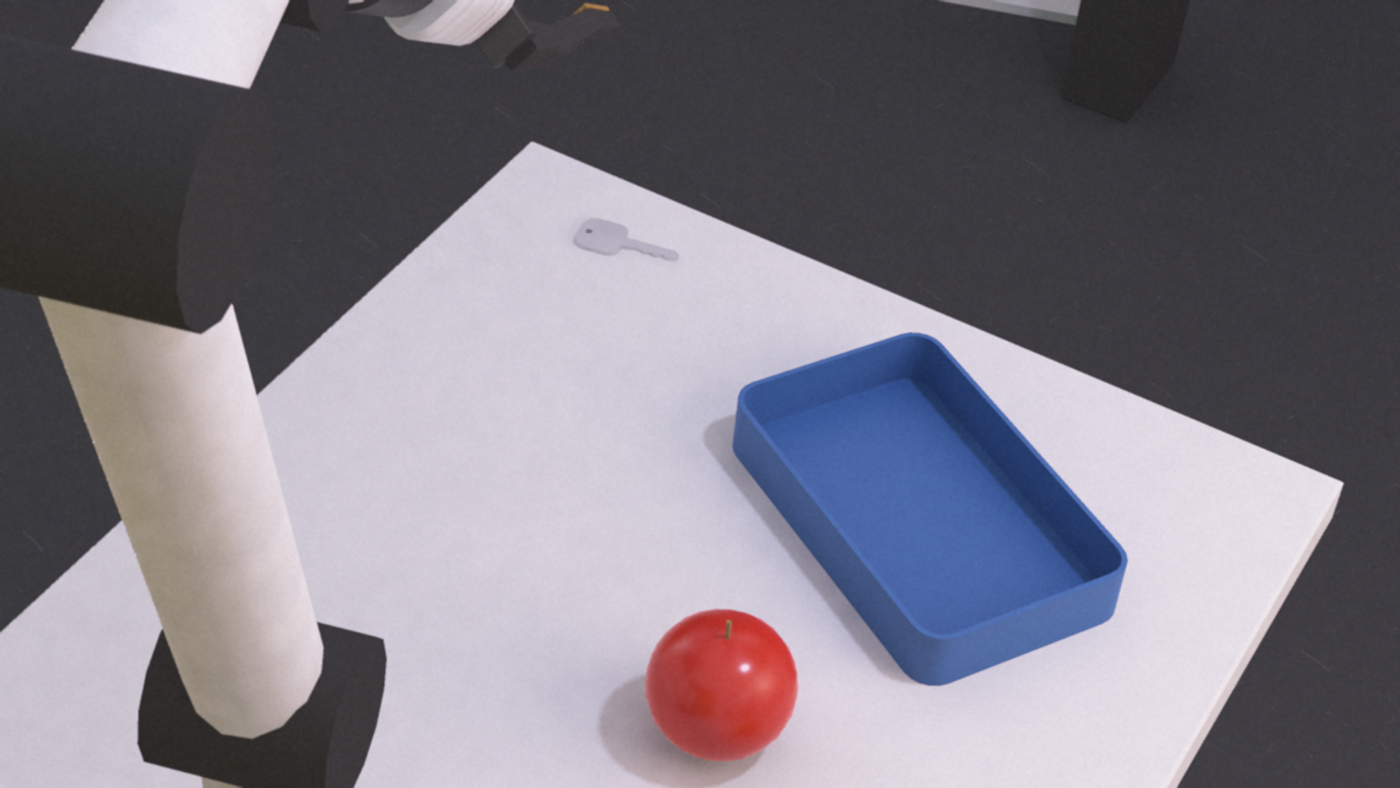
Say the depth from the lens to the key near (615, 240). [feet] about 4.9 ft
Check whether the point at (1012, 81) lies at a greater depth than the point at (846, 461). yes
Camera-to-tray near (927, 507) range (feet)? about 4.5 ft
